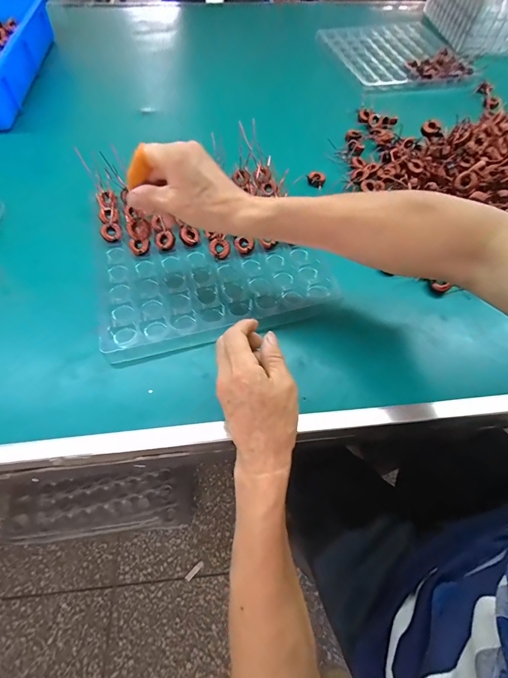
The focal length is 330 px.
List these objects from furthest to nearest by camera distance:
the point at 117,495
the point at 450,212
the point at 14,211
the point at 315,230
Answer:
the point at 117,495, the point at 14,211, the point at 315,230, the point at 450,212

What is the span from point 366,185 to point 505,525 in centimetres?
47.8

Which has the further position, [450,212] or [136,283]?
[136,283]

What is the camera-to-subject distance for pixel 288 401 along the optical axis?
28.1 centimetres

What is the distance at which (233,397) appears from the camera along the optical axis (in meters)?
0.28

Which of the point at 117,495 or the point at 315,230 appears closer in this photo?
the point at 315,230

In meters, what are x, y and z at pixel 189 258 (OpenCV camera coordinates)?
(-0.085, -0.107, 0.433)

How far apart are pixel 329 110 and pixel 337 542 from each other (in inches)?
29.61

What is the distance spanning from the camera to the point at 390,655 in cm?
33.3

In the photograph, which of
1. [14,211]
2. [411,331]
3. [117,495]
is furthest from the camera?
[117,495]

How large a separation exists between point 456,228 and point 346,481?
0.35 metres

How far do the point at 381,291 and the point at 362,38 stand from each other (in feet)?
2.45

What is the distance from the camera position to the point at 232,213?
0.31m

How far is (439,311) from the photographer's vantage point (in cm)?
40.7

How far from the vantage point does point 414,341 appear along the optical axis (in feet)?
1.32

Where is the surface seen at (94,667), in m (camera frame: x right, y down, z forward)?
(-0.369, 0.760, 0.753)

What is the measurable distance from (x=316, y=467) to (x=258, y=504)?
0.23m

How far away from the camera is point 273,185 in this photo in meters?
0.49

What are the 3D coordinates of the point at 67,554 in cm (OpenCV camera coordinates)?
(-49.3, 56.9, 85.9)

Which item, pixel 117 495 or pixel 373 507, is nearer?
pixel 373 507

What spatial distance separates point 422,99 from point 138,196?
70.8 centimetres

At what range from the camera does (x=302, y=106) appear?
0.67 m

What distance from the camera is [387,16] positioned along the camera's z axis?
32.05 inches
